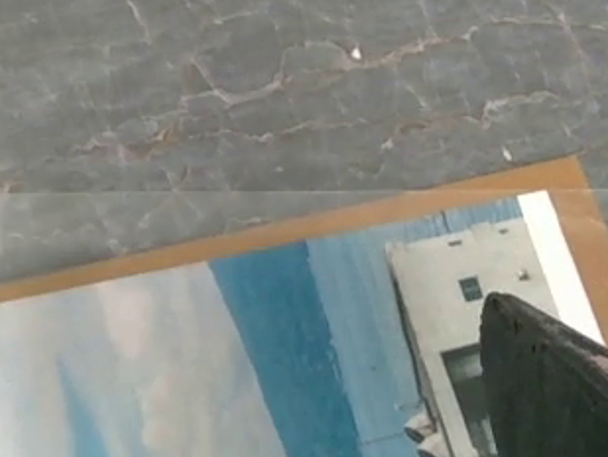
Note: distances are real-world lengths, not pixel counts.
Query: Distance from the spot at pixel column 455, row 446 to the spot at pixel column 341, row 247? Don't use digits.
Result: Nine centimetres
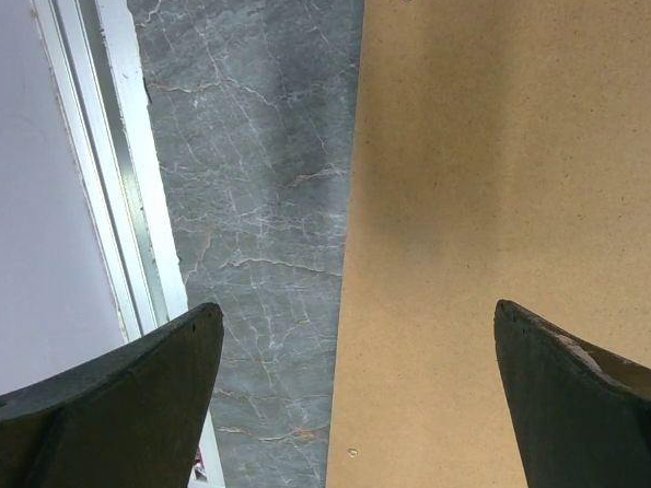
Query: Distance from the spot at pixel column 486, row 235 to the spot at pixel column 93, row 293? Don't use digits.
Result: Twenty-four centimetres
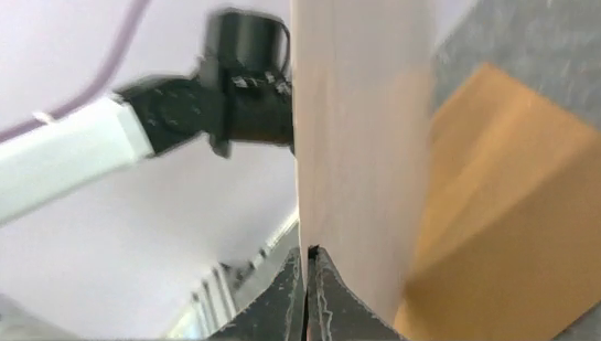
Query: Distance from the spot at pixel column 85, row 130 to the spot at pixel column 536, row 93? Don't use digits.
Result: Forty-four centimetres
